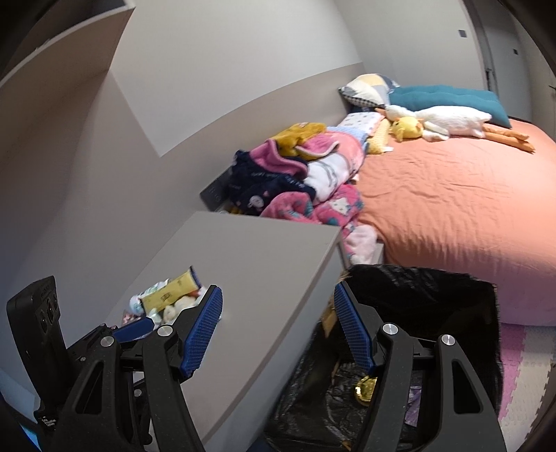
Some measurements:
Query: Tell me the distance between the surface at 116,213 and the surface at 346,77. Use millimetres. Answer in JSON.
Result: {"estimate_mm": 1964}
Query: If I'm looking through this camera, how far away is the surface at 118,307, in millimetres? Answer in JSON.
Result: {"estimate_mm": 459}
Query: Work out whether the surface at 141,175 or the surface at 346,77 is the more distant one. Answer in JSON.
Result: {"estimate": "surface at 346,77"}
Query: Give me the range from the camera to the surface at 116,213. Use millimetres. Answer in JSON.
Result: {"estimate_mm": 465}
